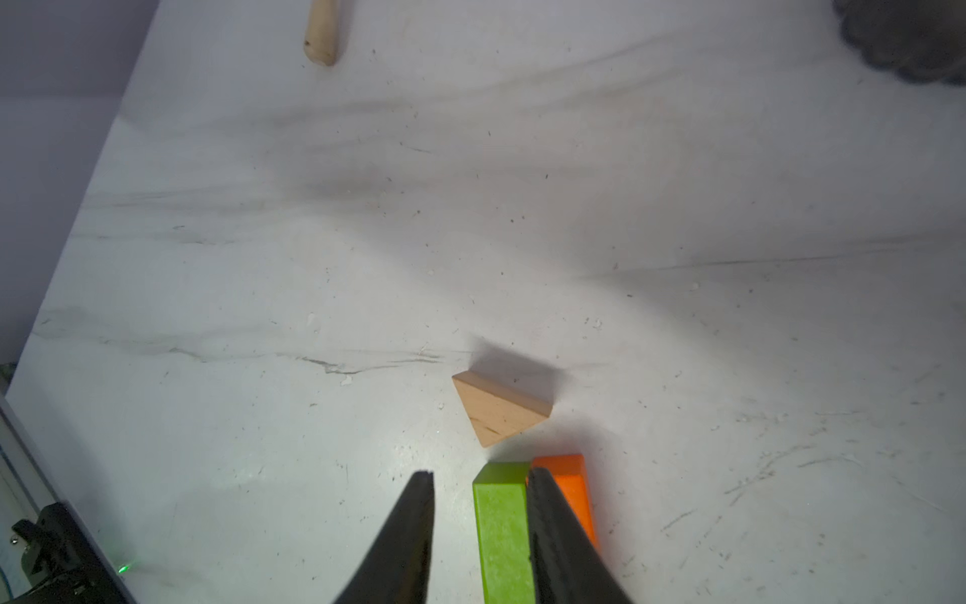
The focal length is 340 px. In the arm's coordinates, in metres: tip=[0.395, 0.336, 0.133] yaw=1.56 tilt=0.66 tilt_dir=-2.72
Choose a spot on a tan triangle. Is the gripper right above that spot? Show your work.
Tan triangle: pixel (504, 411)
Going straight down, the gripper lands at: (530, 420)
Gap right in the image ≈ -0.013 m
Gap up in the image ≈ 0.003 m
Image right, in the arm's axes = (cos(yaw), sin(yaw)) = (cos(1.56), sin(1.56)) = (0.011, 1.000)
Image up, in the arm's axes = (-sin(yaw), cos(yaw)) = (-1.000, 0.011)
Move = gap right × image right + gap up × image up = -0.013 × (0.011, 1.000) + 0.003 × (-1.000, 0.011) = (-0.003, -0.013) m
Target = tip + move = (0.395, 0.336) + (-0.003, -0.013) = (0.392, 0.323) m
Length of the move = √((-0.003)² + (-0.013)²) = 0.013 m
Lined up (within 0.02 m)? 0.013 < 0.02, so yes
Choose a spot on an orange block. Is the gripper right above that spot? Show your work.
Orange block: pixel (568, 468)
Going straight down, the gripper lands at: (530, 420)
Gap right in the image ≈ 0.019 m
Gap up in the image ≈ -0.024 m
Image right, in the arm's axes = (cos(yaw), sin(yaw)) = (cos(1.56), sin(1.56)) = (0.011, 1.000)
Image up, in the arm's axes = (-sin(yaw), cos(yaw)) = (-1.000, 0.011)
Move = gap right × image right + gap up × image up = 0.019 × (0.011, 1.000) + (-0.024) × (-1.000, 0.011) = (0.024, 0.019) m
Target = tip + move = (0.395, 0.336) + (0.024, 0.019) = (0.419, 0.355) m
Length of the move = √(0.024² + 0.019²) = 0.031 m
Lined up (within 0.02 m)? 0.031 ≥ 0.02, so no
